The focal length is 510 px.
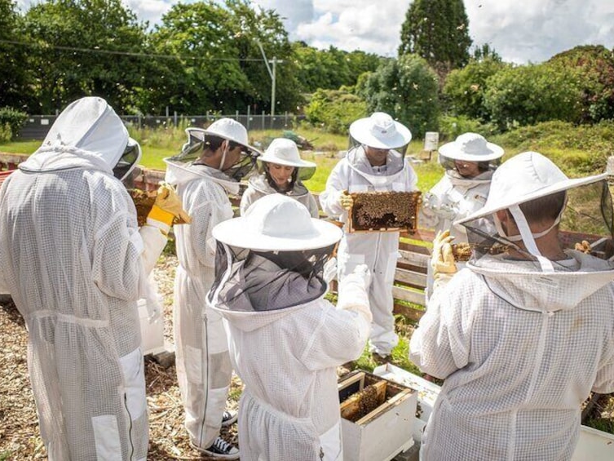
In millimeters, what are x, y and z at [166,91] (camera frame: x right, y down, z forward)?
(-9118, -9017, 33579)

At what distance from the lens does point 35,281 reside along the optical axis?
2.45 metres

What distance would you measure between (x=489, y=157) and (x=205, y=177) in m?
2.40

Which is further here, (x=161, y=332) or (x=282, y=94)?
(x=282, y=94)

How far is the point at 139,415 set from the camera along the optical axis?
2.65 m

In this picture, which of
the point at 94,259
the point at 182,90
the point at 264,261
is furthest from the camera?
the point at 182,90

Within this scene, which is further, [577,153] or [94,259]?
[577,153]

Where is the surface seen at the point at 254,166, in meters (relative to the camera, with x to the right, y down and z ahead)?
(-0.37, -0.45, 3.68)

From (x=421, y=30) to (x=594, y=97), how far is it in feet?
82.6

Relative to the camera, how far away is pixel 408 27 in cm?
4737

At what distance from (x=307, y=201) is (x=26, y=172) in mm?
2395

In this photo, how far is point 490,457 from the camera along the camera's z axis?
78.3 inches

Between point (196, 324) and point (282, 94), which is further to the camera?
point (282, 94)

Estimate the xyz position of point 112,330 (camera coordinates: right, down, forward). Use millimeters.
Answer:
(-946, 489, 2524)

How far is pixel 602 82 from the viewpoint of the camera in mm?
24926

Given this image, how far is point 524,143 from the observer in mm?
19894

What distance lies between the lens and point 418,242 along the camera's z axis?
22.0 feet

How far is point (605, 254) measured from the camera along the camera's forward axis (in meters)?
1.84

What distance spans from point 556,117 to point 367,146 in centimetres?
2303

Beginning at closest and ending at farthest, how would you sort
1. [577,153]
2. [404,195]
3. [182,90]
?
[404,195], [577,153], [182,90]

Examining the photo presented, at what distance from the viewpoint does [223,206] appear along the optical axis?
3.24 m

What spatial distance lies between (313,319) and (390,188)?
292 centimetres

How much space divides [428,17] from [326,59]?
15984 mm
